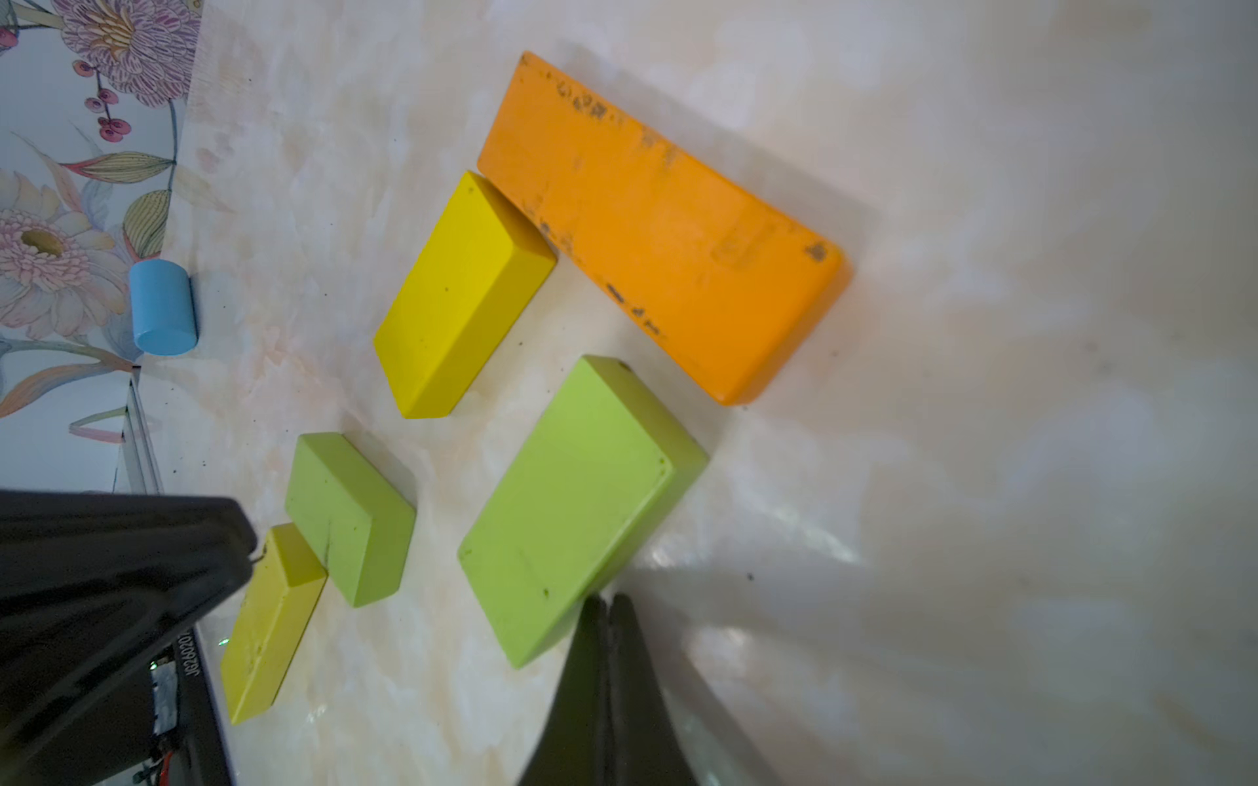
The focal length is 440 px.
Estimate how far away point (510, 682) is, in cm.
11.7
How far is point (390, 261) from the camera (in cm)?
16.1
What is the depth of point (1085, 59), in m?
0.060
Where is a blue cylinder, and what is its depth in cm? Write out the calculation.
Position in the image: (162, 308)
Opposite edges: (160, 259), (167, 356)
Size in pixels = sqrt((167 - 160)**2 + (356 - 259)**2) = 97 px
Physical size ~ 6.4 cm
Distance = focal length * physical size / size in pixels = 440 * 6.4 / 97 = 29.0 cm
